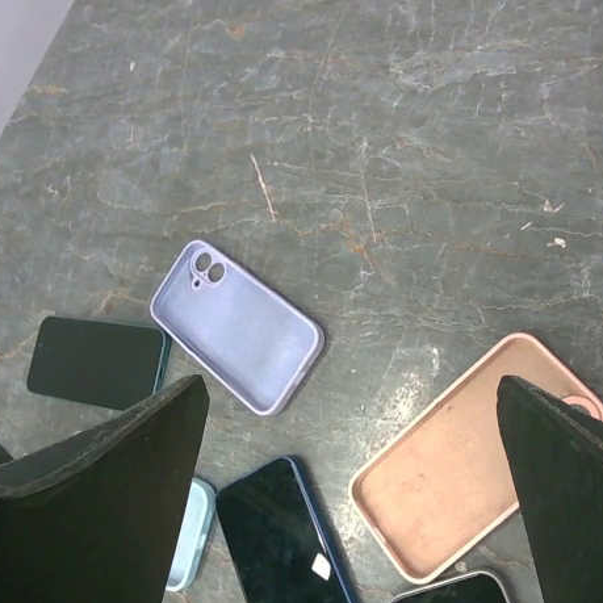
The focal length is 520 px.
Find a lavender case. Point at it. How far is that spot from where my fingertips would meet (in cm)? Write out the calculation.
Where the fingertips would meet: pixel (350, 388), depth: about 14.9 cm
Lavender case: pixel (247, 335), depth: about 38.8 cm
Forward = object depth - fingertip depth = 38.8 - 14.9 = 23.9 cm
Right of the fingertips: about -8.1 cm
Down from the fingertips: about -0.6 cm
Total distance = sqrt(forward^2 + right^2 + down^2) = sqrt(23.9^2 + (-8.1)^2 + (-0.6)^2) = 25.2 cm
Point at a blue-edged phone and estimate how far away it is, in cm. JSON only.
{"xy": [294, 581], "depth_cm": 32.4}
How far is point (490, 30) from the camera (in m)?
0.368
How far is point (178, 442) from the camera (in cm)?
12.6
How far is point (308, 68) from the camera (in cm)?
42.5
